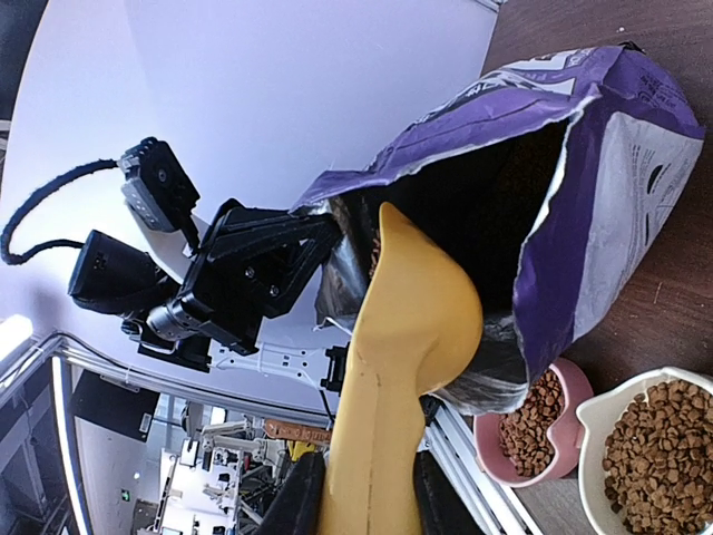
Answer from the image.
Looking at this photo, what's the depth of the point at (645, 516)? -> 16.0 centimeters
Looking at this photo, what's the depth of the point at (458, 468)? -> 42.6 centimeters
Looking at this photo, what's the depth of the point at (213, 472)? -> 350.7 centimeters
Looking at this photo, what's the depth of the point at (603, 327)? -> 29.4 centimeters
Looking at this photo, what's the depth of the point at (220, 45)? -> 59.4 centimeters
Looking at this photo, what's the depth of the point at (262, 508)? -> 343.1 centimeters
